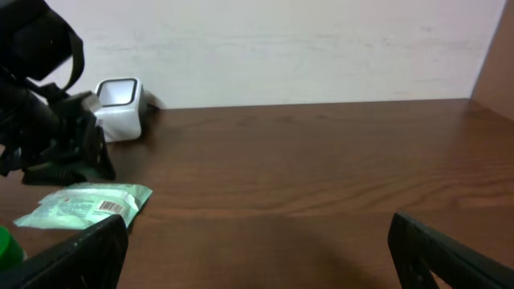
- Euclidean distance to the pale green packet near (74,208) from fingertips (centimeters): 30
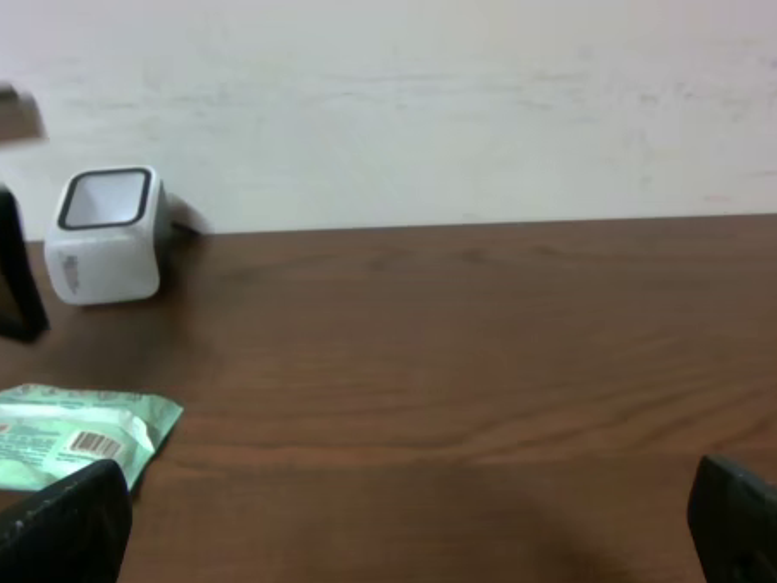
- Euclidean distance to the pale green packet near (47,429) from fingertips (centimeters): 30
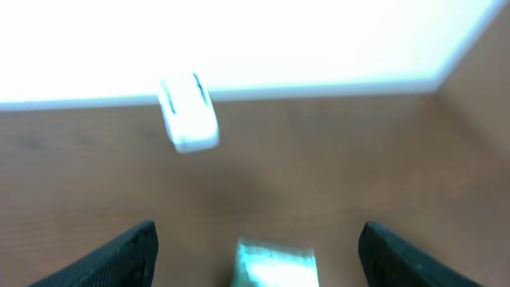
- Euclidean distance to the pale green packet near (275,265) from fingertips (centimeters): 31
